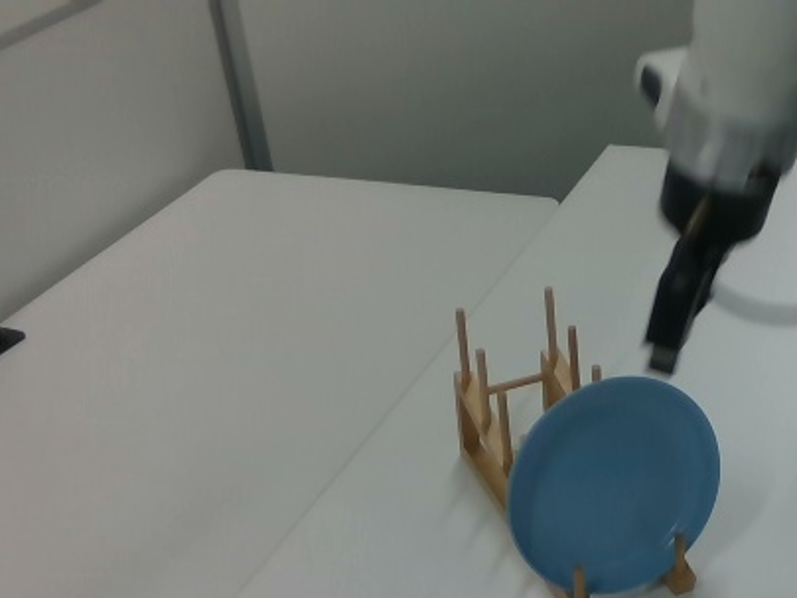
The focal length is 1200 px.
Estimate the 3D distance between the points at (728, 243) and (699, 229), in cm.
2.4
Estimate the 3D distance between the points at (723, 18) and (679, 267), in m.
0.182
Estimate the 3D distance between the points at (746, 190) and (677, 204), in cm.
4.8
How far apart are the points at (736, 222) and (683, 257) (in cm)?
4.6
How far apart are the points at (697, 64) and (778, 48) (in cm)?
5.7
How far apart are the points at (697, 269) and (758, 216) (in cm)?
5.4
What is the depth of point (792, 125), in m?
0.746
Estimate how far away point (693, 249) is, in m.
0.823
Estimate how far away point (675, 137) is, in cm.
77.6
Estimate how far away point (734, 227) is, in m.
0.807
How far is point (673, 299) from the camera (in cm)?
81.9
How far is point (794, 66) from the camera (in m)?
0.711
